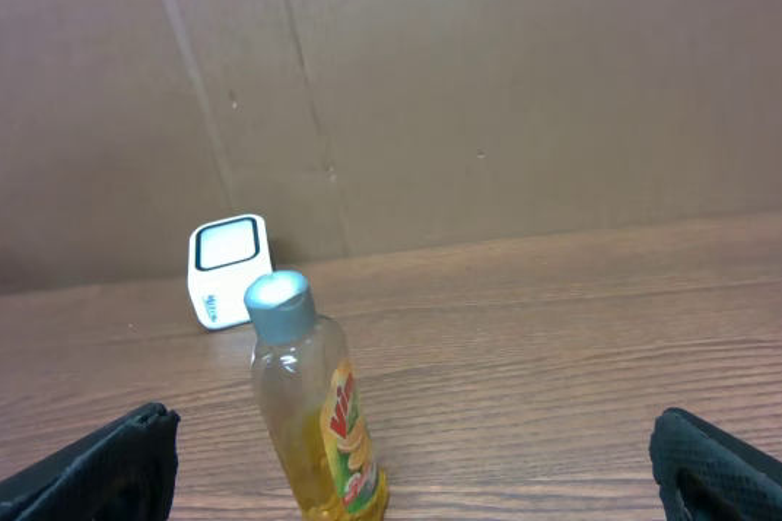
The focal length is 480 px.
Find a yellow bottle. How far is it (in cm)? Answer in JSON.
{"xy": [305, 391], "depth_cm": 23.0}
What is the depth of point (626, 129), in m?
0.566
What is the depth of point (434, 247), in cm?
64.8
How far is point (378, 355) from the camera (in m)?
0.439
